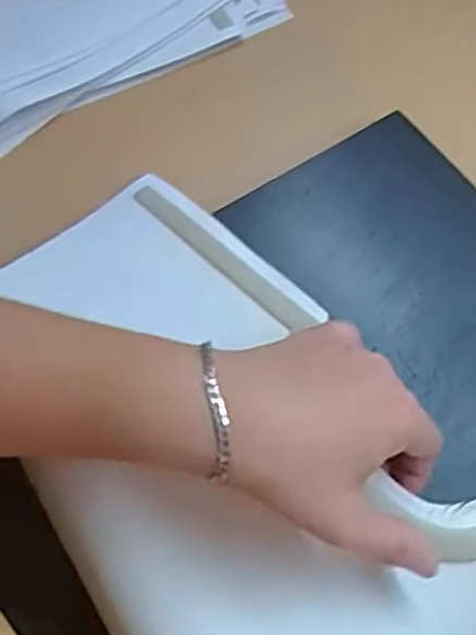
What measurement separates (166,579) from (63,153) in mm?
284

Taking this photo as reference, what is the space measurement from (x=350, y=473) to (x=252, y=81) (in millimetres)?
339

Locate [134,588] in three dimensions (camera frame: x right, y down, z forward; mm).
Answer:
(-46, 122, 341)

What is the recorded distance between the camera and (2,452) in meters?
0.300

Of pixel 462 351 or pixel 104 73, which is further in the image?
pixel 104 73

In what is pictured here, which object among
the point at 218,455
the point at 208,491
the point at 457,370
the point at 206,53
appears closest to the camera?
the point at 218,455

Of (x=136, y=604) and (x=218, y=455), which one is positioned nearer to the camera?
(x=218, y=455)

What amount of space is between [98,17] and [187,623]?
0.376m

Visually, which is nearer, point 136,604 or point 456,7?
point 136,604

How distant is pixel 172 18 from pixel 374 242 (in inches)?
8.71

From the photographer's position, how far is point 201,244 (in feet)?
1.294

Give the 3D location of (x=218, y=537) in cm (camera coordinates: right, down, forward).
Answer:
(-0.8, 10.0, 33.7)

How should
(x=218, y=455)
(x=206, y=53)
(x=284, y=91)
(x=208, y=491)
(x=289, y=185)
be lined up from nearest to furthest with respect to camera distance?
(x=218, y=455) < (x=208, y=491) < (x=289, y=185) < (x=206, y=53) < (x=284, y=91)

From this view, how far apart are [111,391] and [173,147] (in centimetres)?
29.1

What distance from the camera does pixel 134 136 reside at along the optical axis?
1.639ft

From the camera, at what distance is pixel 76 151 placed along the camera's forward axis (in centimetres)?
48.2

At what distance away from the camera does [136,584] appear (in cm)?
34.1

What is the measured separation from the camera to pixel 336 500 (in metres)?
0.299

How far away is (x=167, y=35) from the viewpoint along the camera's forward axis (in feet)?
1.549

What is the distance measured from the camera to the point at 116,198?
0.427 meters

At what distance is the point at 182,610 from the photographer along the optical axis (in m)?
0.341

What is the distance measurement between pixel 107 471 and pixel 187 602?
0.072m

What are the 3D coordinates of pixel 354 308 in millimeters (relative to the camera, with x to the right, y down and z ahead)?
(67, -5, 395)
